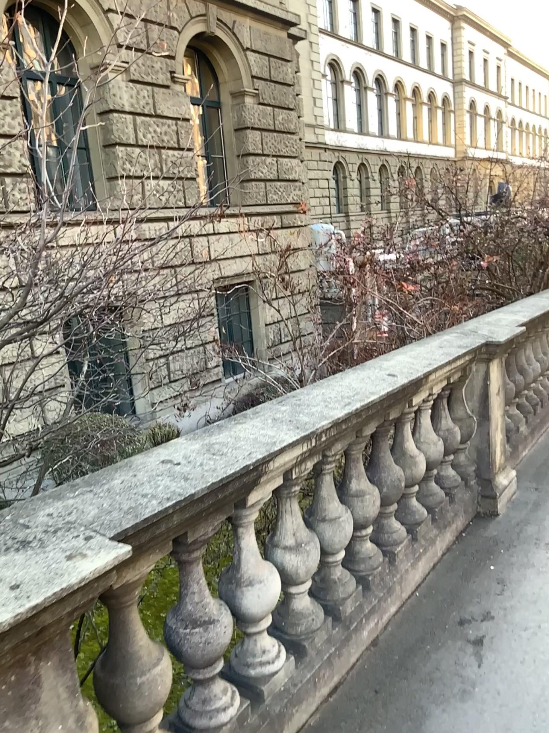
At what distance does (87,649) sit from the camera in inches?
87.9

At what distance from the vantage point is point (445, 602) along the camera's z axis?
2.86 meters

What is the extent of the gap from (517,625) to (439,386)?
115cm

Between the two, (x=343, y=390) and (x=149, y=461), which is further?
(x=343, y=390)

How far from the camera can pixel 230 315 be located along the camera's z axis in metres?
4.56

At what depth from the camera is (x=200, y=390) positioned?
267 centimetres

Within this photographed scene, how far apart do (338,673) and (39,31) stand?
88.9 inches

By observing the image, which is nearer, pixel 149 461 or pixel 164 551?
pixel 164 551

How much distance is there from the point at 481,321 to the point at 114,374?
228 centimetres

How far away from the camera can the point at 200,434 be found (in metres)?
1.96

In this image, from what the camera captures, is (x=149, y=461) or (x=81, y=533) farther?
(x=149, y=461)

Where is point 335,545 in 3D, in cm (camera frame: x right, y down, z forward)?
(24, 69, 248)

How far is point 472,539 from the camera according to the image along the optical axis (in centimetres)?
343

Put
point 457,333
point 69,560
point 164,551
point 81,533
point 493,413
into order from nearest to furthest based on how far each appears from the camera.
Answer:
point 69,560
point 81,533
point 164,551
point 457,333
point 493,413

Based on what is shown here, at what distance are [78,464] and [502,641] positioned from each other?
1826 mm

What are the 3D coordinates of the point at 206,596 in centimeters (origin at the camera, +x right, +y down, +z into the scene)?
(-20, 68, 188)

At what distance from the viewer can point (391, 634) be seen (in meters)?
2.65

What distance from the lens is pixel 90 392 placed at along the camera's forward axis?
222cm

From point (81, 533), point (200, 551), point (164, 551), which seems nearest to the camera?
point (81, 533)

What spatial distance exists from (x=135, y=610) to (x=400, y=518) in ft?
5.22

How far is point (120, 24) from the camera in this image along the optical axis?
1906 millimetres

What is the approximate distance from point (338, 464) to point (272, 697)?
32.4 inches

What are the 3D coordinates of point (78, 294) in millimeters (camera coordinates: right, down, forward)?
(-574, -211, 1848)
